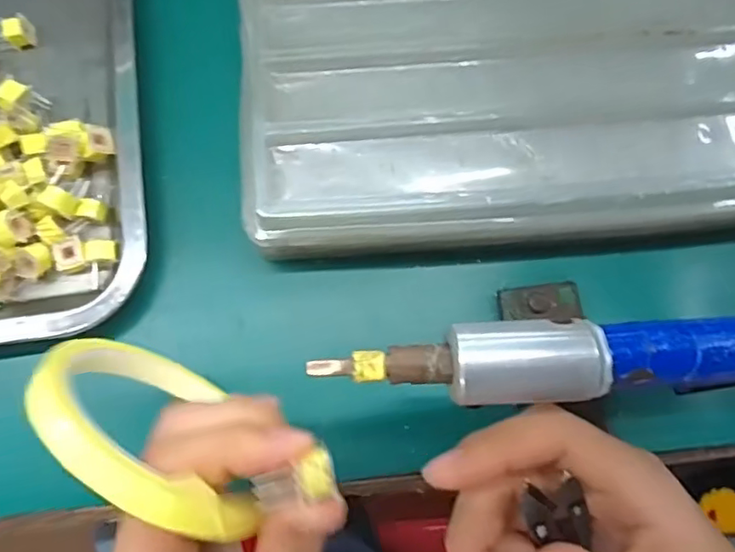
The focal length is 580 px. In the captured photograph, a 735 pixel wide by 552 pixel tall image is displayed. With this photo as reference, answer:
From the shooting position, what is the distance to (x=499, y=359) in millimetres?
177

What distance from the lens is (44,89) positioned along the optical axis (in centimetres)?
31.6

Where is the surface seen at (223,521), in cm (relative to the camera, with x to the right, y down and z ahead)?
(-4.2, 7.0, 17.6)

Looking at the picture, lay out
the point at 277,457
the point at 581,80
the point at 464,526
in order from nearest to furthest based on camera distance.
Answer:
1. the point at 277,457
2. the point at 464,526
3. the point at 581,80

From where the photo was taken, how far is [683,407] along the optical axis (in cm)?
30.1

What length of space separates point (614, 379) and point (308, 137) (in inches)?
6.42

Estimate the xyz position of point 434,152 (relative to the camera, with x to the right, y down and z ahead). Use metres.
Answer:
(0.032, -0.061, 0.279)

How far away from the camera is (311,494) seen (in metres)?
0.173

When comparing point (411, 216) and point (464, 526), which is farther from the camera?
point (411, 216)

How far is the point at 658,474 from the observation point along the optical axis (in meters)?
0.216

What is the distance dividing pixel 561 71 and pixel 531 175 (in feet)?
0.192

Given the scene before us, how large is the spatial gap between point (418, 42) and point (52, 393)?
0.226m

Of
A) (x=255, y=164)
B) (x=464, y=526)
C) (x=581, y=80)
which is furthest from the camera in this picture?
(x=581, y=80)

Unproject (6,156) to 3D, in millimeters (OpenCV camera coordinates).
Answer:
(-192, -64, 297)

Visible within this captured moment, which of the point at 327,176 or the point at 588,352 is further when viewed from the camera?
the point at 327,176

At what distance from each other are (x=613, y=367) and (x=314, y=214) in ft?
0.452

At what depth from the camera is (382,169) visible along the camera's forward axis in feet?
0.897

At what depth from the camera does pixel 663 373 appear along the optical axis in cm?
18.1

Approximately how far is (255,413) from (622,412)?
0.199 meters

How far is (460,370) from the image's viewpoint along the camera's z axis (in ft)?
0.575

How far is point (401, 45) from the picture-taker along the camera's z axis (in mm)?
288

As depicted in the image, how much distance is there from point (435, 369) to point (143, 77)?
23.9cm

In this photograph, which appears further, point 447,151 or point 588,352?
point 447,151
